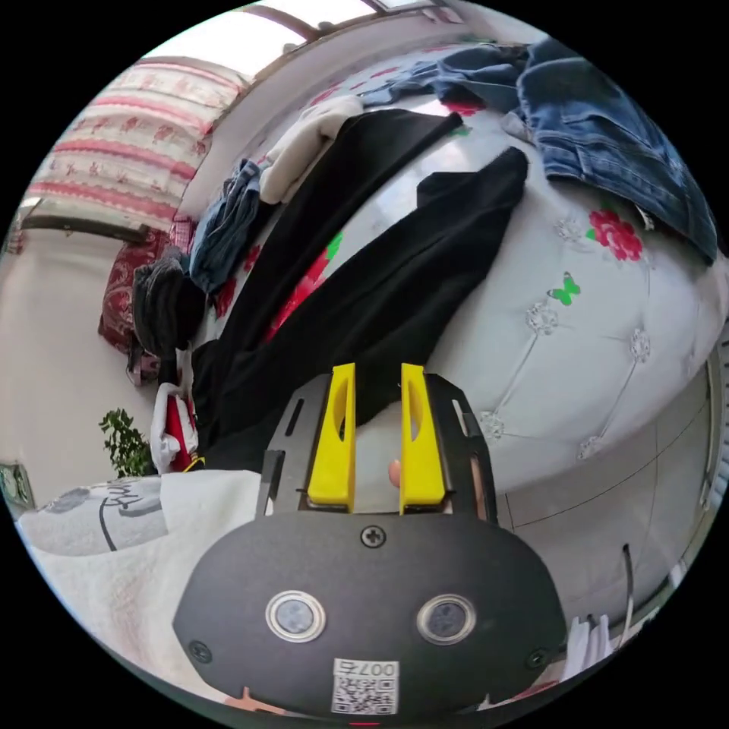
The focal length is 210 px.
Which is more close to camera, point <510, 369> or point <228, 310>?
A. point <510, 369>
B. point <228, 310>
A. point <510, 369>
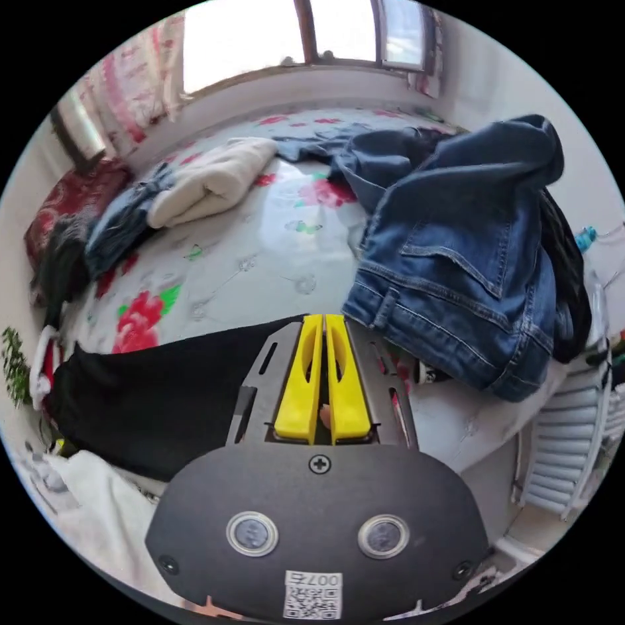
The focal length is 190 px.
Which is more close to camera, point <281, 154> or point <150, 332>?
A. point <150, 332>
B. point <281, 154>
A. point <150, 332>
